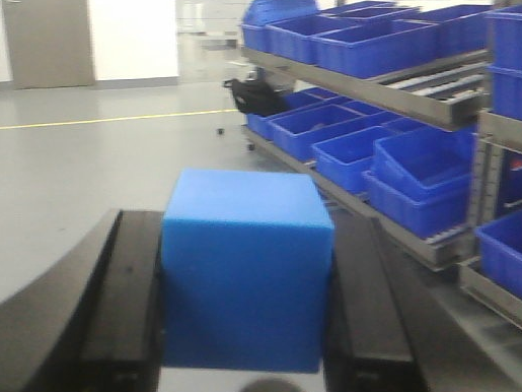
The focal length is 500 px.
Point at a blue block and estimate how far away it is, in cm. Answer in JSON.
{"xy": [248, 235], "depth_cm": 9.3}
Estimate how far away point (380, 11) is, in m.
2.822
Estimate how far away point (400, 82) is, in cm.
206.7
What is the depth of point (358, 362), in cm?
7.3
